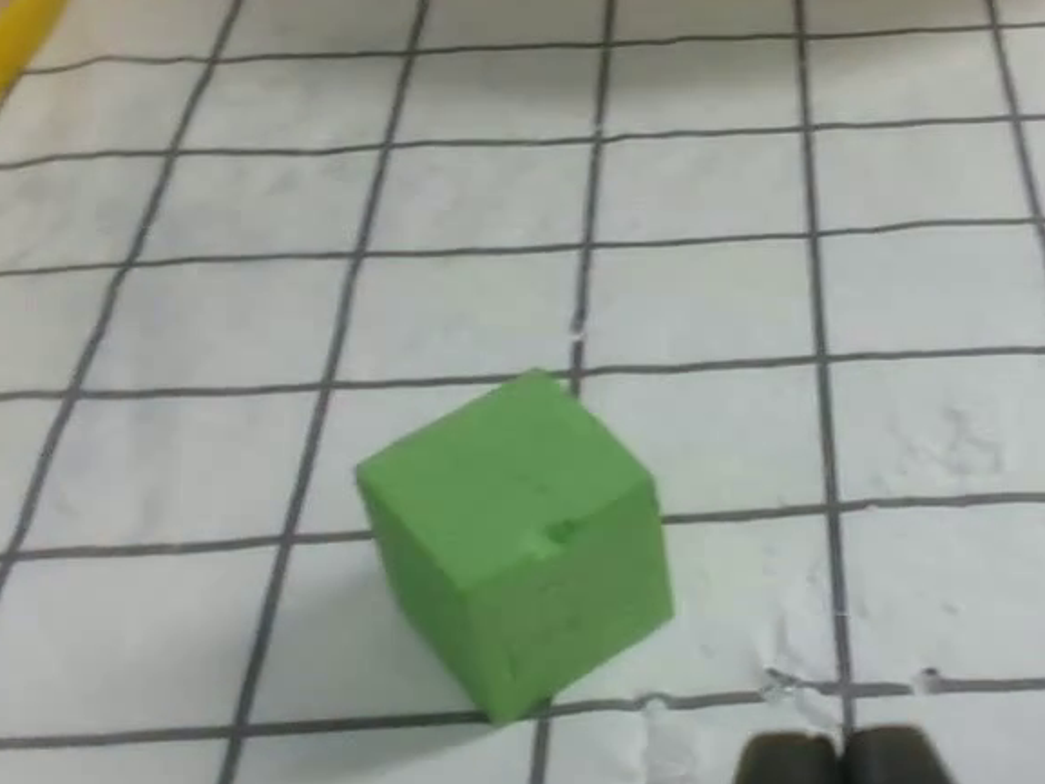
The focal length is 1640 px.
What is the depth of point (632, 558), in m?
0.260
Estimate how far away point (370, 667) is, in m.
0.275
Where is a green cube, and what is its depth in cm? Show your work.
Position in the image: (511, 504)
Opposite edges: (445, 417), (603, 662)
Size in the image = sqrt((603 - 445)**2 + (662 - 417)**2) = 292 px
Actual size ~ 4.8 cm
Depth = focal length * actual size / size in the image = 1640 * 4.8 / 292 = 27.0 cm
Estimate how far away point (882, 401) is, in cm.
31.7
